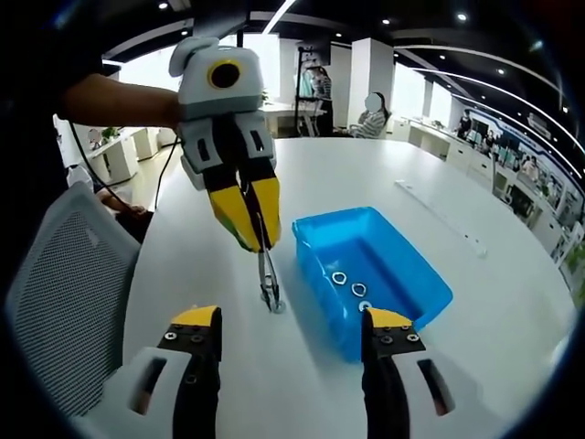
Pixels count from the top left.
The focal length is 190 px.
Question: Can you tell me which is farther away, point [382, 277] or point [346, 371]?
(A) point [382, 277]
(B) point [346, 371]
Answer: (A) point [382, 277]

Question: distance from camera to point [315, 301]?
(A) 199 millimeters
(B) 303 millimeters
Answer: (A) 199 millimeters

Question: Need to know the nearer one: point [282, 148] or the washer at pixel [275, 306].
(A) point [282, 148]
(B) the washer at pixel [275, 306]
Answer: (B) the washer at pixel [275, 306]

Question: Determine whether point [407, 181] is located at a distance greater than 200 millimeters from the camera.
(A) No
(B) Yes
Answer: (B) Yes

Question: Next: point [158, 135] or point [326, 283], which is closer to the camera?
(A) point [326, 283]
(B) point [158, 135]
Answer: (A) point [326, 283]

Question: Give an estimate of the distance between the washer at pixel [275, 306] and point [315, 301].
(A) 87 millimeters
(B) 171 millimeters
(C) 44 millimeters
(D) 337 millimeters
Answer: (C) 44 millimeters

